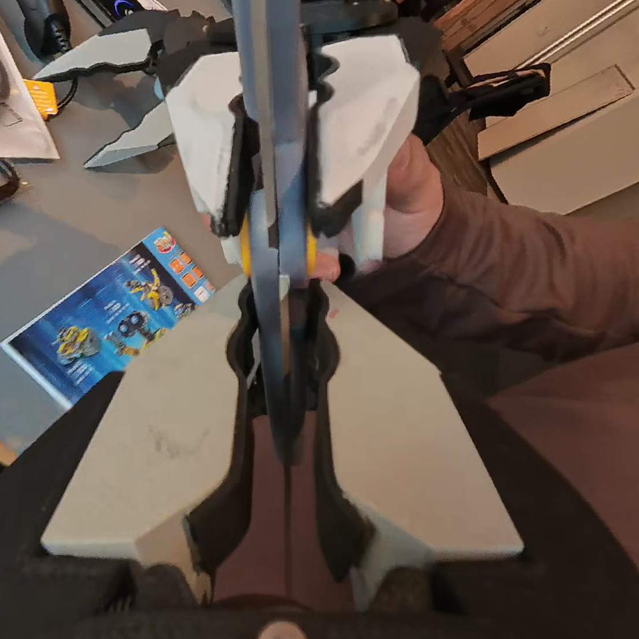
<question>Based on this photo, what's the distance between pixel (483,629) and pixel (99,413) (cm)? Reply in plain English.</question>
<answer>The real-world distance between pixel (483,629) and pixel (99,413) is approximately 6.7 centimetres.</answer>
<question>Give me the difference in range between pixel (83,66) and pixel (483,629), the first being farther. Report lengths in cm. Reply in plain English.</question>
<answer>Seen from the camera, pixel (83,66) lies further off than pixel (483,629) by about 31.9 centimetres.</answer>
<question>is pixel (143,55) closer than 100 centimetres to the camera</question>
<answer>yes</answer>
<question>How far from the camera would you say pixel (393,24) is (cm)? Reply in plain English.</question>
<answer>Pixel (393,24) has a depth from the camera of 16.8 centimetres.</answer>
